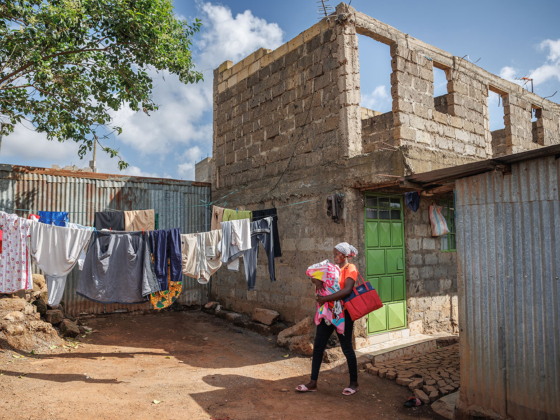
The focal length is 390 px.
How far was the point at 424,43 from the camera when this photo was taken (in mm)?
7533

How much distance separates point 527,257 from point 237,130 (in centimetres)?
689

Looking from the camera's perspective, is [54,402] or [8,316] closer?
[54,402]

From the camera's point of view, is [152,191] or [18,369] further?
[152,191]

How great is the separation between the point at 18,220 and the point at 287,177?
4632 millimetres

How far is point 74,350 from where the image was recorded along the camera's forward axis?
6.72 metres

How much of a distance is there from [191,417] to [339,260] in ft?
8.09

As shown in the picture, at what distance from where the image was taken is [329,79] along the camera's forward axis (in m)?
6.87

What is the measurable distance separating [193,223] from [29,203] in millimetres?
3655

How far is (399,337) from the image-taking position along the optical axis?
6.99 m

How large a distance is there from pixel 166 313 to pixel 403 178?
22.7 ft

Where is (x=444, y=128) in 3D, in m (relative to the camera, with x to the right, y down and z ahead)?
(3.25, -1.61, 7.61)

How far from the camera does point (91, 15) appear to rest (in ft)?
24.5

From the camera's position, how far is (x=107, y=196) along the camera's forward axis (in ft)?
29.9

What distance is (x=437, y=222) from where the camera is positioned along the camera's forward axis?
764 centimetres

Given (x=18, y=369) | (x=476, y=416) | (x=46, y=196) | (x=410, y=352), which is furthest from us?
(x=46, y=196)

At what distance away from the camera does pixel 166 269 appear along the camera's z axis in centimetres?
626

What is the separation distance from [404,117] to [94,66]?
6492 mm

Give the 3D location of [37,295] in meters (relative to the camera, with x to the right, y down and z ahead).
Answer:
(-4.71, 1.66, 7.47)

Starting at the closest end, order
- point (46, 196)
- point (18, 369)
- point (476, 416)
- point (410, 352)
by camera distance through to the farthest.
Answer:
point (476, 416) → point (18, 369) → point (410, 352) → point (46, 196)

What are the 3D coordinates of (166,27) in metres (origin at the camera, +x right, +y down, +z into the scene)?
(-2.45, -3.94, 8.30)

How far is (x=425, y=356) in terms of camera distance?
6413 millimetres

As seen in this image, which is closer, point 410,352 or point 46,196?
point 410,352
